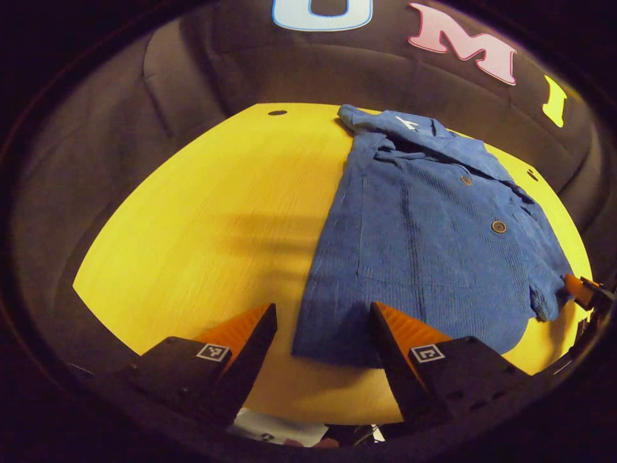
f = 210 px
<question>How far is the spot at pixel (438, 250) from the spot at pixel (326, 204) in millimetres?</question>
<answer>Around 140 mm.</answer>
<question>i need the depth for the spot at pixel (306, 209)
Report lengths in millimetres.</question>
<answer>237 mm from the camera.</answer>
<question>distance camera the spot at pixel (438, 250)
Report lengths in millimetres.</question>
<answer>Looks like 184 mm.</answer>
